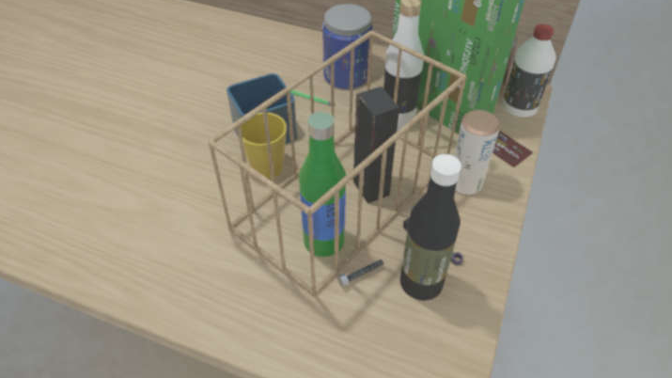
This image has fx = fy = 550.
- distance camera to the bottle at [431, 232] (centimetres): 63
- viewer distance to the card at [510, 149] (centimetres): 92
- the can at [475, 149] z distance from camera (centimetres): 78
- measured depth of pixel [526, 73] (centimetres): 91
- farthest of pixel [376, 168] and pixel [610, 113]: pixel [610, 113]
